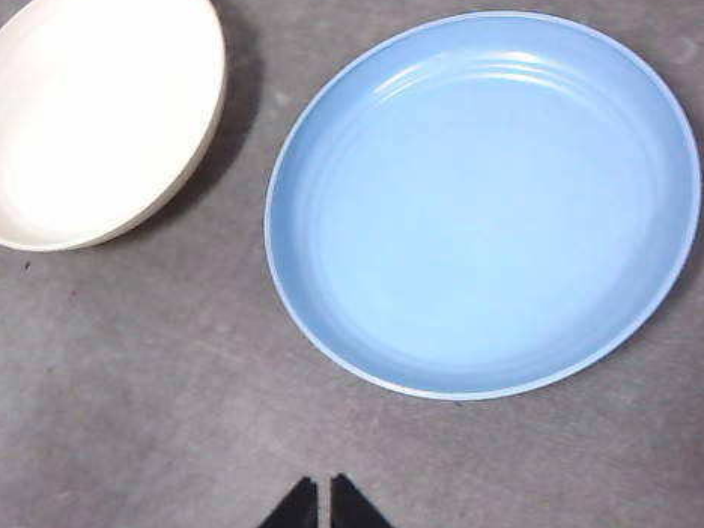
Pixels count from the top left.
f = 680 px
Relative to the end effector, the blue plate at (485, 203) falls on the right.
For the fingertips to be even with the white plate at (86, 109), the arm must advance 36 cm.
Aligning the fingers with the blue plate at (485, 203), as seen in the wrist camera, takes a vertical move of 1 cm up.
